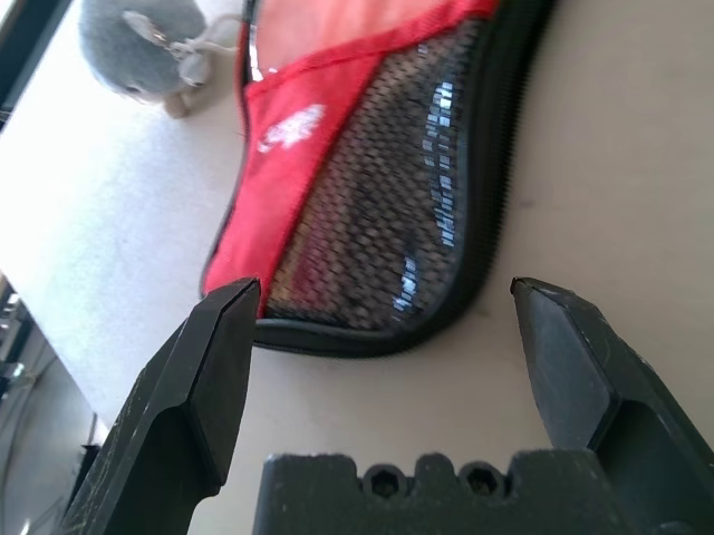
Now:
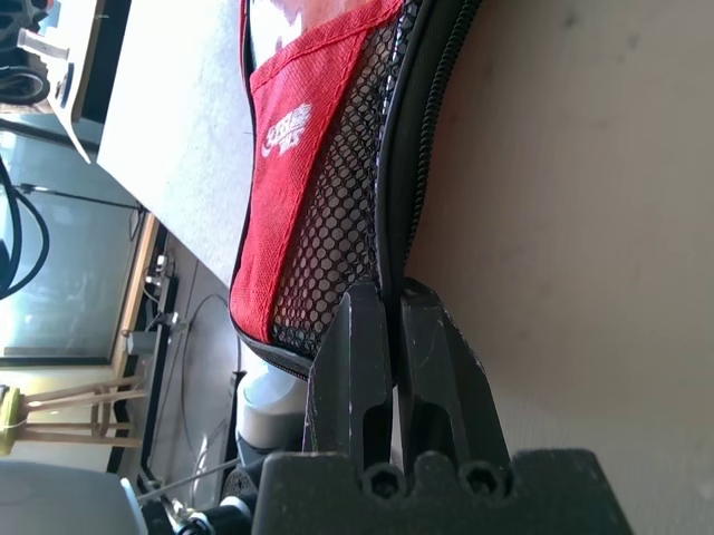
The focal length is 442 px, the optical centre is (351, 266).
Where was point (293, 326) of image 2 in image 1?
moved
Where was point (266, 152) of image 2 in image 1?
moved
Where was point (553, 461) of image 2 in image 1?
on the gripper
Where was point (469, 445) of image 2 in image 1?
on the gripper
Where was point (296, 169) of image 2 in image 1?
moved
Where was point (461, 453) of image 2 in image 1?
on the gripper
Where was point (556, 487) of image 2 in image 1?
on the gripper
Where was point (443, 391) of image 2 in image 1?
on the gripper
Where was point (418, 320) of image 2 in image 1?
on the gripper
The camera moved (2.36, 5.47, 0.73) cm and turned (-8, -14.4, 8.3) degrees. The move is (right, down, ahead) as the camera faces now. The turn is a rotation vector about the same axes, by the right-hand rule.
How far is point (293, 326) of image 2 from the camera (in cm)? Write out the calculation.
In image 1: it moved, so can't triangulate
Depth ≈ 13.4 cm
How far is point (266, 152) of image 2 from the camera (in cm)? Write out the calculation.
In image 1: it moved, so can't triangulate
Depth ≈ 16.0 cm
